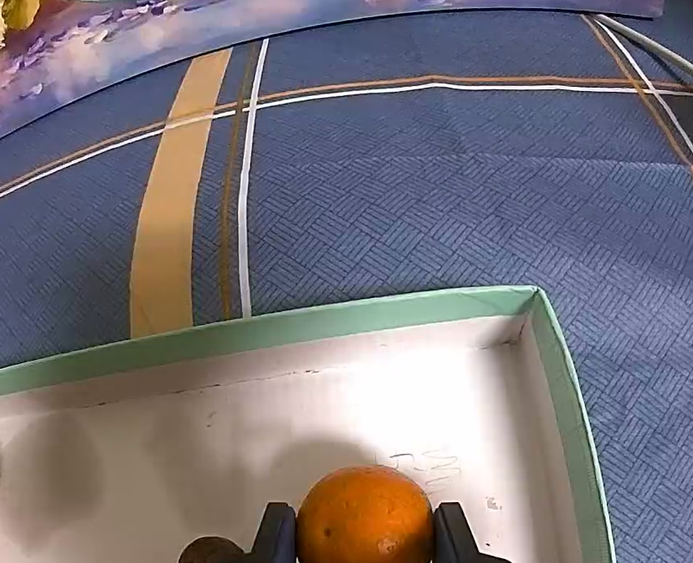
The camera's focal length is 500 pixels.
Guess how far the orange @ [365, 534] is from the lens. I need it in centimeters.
Roughly 9.8cm.
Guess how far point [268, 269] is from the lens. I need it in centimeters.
Roughly 17.2cm.
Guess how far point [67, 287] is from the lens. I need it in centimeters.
Roughly 18.7cm.
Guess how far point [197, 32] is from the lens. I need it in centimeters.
Roughly 26.4cm.
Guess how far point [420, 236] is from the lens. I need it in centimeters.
Roughly 17.2cm.
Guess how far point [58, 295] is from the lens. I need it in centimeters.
Roughly 18.6cm.
